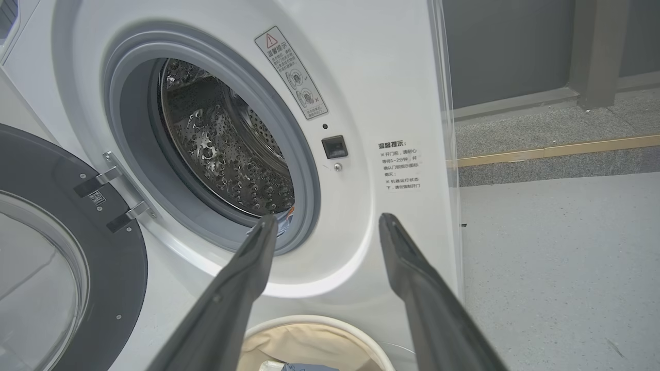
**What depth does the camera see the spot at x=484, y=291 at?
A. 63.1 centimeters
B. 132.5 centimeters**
A

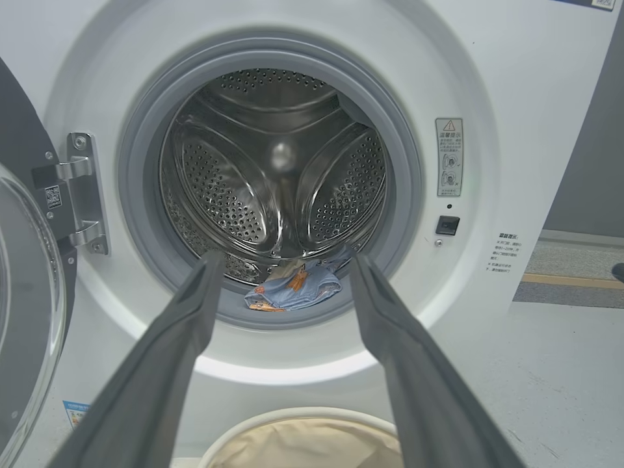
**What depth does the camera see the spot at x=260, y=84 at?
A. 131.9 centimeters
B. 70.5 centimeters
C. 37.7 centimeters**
B

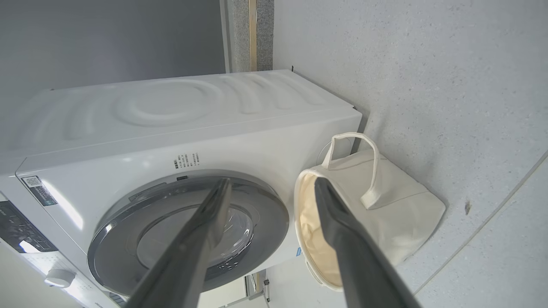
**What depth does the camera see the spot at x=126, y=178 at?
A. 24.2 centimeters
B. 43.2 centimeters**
B

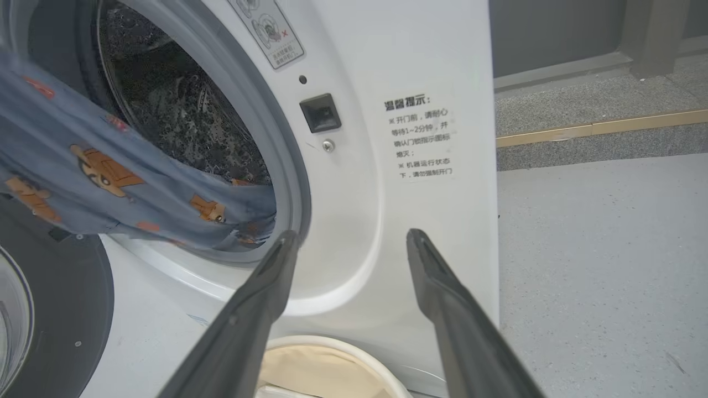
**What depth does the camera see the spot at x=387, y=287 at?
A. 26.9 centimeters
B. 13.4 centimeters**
A

